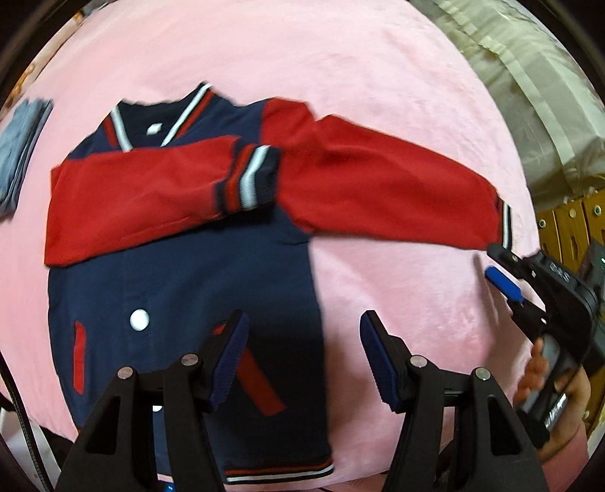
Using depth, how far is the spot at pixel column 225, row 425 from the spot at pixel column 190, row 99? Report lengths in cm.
Approx. 32.1 cm.

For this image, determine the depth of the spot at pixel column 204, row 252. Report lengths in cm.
Approx. 16.8 cm.

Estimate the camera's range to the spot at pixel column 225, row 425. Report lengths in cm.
Approx. 14.9 cm.

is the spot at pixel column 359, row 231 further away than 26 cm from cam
No.

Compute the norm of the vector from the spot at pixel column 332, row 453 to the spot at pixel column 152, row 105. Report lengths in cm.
Approx. 41.7 cm.

